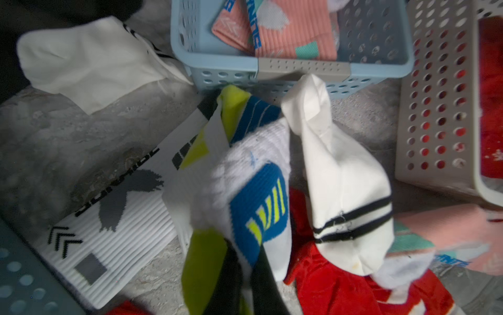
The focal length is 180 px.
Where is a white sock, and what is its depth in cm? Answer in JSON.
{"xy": [350, 190], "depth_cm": 13.7}
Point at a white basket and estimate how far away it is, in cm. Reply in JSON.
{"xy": [439, 125], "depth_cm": 19.0}
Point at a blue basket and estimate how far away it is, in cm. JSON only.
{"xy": [376, 56], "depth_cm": 18.4}
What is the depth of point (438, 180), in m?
0.178
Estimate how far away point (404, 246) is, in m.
0.147
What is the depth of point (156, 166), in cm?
19.0
